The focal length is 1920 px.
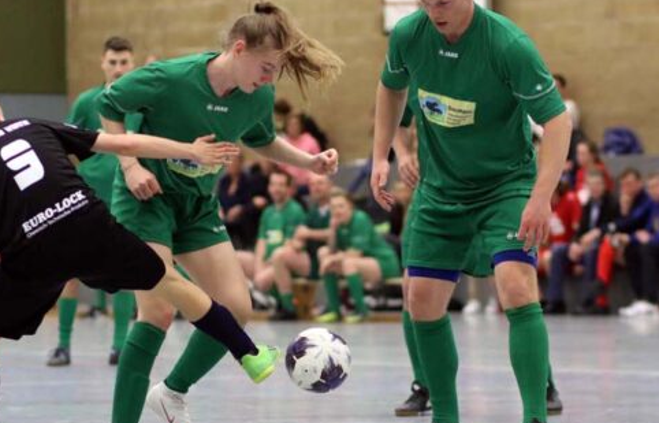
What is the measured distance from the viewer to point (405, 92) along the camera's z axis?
25.6 feet

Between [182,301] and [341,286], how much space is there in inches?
540

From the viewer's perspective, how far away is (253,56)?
7.04 m

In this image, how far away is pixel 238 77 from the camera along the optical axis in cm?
711

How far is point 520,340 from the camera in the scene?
7.19 metres

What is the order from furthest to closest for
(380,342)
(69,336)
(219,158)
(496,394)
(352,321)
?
1. (352,321)
2. (380,342)
3. (69,336)
4. (496,394)
5. (219,158)

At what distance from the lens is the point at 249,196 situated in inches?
889

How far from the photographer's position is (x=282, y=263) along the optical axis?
2019 centimetres

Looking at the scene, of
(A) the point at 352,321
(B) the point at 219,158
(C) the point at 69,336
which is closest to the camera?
(B) the point at 219,158

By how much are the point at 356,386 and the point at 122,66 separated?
251cm

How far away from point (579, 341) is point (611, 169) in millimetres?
6869

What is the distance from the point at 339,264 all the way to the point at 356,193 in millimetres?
3066

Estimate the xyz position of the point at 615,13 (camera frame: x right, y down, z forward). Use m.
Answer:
(3.48, -2.41, 23.38)

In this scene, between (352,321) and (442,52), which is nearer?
(442,52)

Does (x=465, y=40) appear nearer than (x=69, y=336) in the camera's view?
Yes

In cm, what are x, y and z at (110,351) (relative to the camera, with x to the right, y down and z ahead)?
(-165, 105, 1444)

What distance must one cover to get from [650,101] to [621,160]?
157 cm

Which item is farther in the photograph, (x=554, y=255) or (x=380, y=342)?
(x=554, y=255)

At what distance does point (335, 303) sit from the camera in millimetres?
19891

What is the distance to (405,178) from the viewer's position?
8.04m

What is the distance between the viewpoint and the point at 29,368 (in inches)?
498

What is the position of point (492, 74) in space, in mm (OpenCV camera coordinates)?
(608, -509, 7166)

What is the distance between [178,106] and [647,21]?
54.4ft
